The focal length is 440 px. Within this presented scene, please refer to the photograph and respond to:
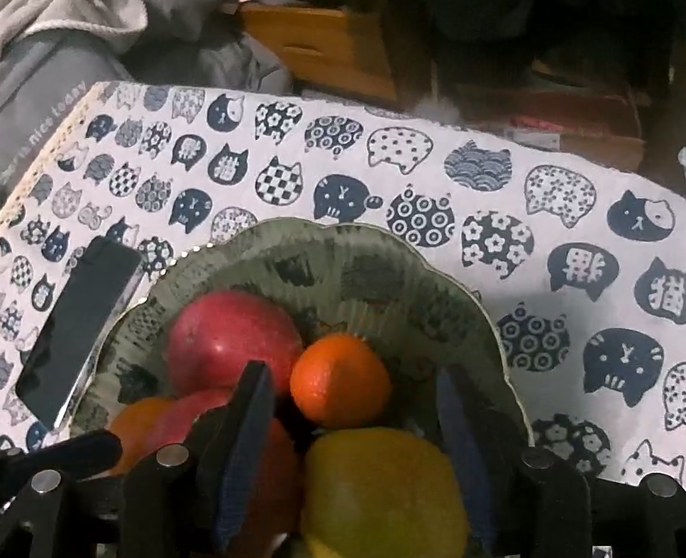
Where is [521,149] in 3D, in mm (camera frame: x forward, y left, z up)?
(242, -108, 78)

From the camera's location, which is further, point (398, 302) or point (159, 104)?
point (159, 104)

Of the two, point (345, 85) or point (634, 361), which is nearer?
point (634, 361)

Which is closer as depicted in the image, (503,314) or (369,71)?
(503,314)

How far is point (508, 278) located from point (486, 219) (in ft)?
0.122

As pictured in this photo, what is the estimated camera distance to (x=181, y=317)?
8.57 inches

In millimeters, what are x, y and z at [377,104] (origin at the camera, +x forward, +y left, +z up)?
(776, -63, 327)

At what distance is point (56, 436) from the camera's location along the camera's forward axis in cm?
26.9

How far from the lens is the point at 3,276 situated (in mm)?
357

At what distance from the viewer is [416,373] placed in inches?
8.85

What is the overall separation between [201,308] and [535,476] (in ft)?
0.588

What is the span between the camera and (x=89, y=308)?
1.009 feet

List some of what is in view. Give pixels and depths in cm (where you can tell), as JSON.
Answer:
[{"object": "black phone", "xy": [79, 331], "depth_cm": 29.9}, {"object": "yellow fruit", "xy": [384, 512], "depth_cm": 13.8}, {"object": "patterned bowl", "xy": [444, 296]}, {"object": "small orange", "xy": [341, 381], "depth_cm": 19.1}]

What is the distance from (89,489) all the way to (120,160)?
1.247 feet

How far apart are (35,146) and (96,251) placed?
0.745ft

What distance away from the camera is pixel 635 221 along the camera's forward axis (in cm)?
19.9

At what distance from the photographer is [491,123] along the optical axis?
0.622 m

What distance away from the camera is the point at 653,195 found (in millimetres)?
200
